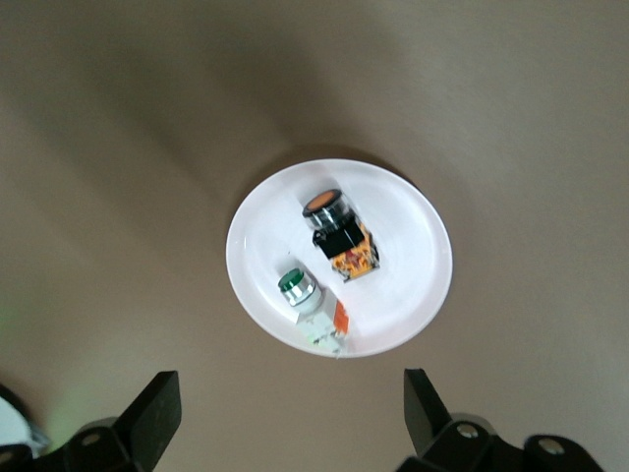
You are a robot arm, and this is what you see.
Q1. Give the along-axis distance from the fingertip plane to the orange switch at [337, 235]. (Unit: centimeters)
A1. Roughly 12.6 cm.

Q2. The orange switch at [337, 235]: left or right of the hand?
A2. Right, judging by the image.

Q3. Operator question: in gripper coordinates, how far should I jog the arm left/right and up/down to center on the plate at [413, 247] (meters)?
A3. It's 0.090 m to the right and 0.035 m up in the gripper's frame.

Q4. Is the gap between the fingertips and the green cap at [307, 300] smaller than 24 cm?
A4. Yep

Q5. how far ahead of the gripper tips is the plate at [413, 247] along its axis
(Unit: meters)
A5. About 0.147 m.

